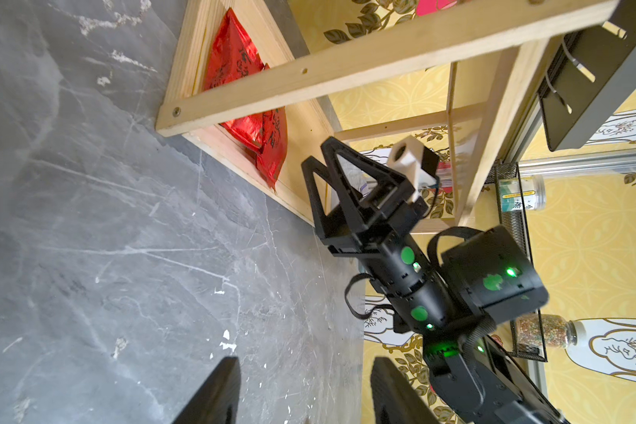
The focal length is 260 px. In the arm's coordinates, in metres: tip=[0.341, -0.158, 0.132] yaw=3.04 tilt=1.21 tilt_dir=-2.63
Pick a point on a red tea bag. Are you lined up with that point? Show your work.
Red tea bag: at (234, 62)
Spot straight below the gripper: (99, 329)
Gap right in the image ≈ 0.051 m
Gap up in the image ≈ 0.171 m
Image right, in the arm's axes = (cos(yaw), sin(yaw)) = (cos(3.04), sin(3.04)) = (-0.995, 0.101)
Image up, in the arm's axes = (-sin(yaw), cos(yaw)) = (-0.101, -0.995)
Move = gap right × image right + gap up × image up = 0.051 × (-0.995, 0.101) + 0.171 × (-0.101, -0.995) = (-0.068, -0.165) m
Goal = tip + move = (0.341, -0.158) + (-0.068, -0.165) = (0.273, -0.323) m
Length of the move = √((-0.068)² + (-0.165)²) = 0.178 m
Lined up (within 0.02 m)? 0.178 ≥ 0.02, so no
